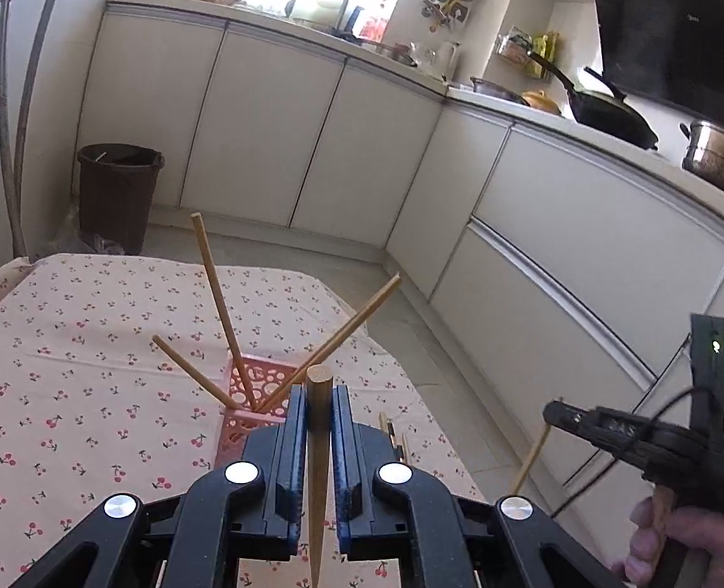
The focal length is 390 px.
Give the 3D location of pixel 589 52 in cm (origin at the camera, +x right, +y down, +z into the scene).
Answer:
(101.1, -103.0, 123.0)

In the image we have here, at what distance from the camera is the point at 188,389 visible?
387 millimetres

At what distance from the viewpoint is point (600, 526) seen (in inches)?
23.33

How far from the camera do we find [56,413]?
27.7 centimetres

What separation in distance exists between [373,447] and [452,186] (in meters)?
1.229

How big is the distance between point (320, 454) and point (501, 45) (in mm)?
1855

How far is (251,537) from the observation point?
0.204 feet

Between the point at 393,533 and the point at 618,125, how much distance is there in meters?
1.216

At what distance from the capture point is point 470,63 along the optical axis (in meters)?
1.556

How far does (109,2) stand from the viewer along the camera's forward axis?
71.7 cm

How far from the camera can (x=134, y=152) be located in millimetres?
971

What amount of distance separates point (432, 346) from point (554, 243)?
52.0cm

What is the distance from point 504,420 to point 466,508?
3.189 ft

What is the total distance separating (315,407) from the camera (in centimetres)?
11.5

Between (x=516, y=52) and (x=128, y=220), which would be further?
(x=516, y=52)

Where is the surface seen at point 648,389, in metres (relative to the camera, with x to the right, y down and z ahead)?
(0.559, 0.177, 0.586)

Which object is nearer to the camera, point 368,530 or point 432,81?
point 368,530

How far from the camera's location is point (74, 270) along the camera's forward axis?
46.0 cm

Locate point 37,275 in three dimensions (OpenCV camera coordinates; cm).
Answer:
(-46.4, -3.0, 41.8)

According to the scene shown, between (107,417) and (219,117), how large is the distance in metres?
1.032

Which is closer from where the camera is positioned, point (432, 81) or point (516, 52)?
point (432, 81)

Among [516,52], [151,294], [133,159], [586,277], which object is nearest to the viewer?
[151,294]

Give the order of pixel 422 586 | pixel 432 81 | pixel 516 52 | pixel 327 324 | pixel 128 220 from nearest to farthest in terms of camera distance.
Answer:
pixel 422 586 < pixel 327 324 < pixel 128 220 < pixel 432 81 < pixel 516 52
